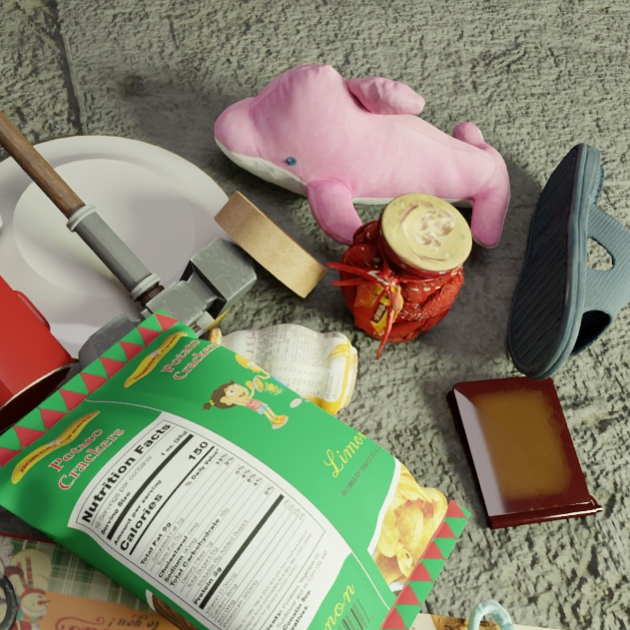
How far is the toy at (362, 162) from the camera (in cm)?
76.7
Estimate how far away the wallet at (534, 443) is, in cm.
69.5
